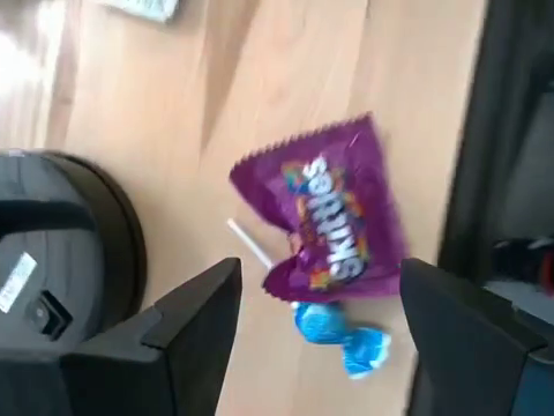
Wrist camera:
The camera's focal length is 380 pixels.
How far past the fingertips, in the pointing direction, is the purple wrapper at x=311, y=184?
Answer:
0.077 meters along the approach axis.
